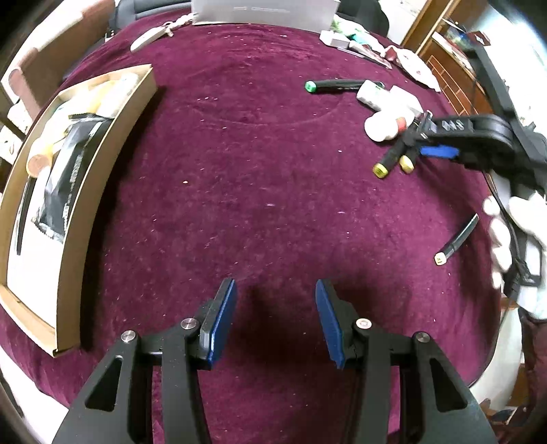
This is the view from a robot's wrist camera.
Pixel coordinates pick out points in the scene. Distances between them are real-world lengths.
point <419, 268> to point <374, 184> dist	9.7 cm.
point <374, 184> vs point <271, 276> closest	Point <271, 276>.
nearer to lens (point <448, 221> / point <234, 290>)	Point <234, 290>.
